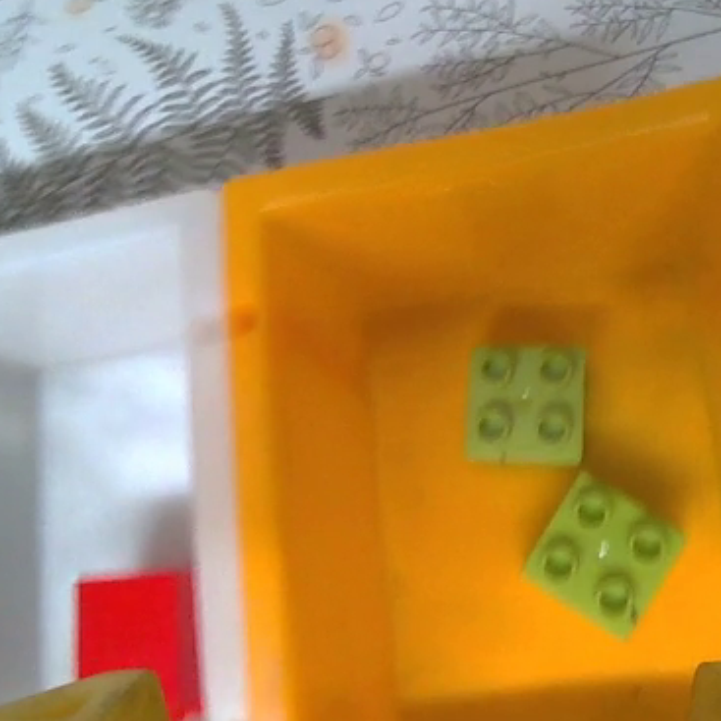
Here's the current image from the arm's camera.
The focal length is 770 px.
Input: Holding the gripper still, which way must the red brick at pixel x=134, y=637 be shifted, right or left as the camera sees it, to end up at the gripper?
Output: right
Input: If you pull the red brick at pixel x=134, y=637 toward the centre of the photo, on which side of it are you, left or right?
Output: right
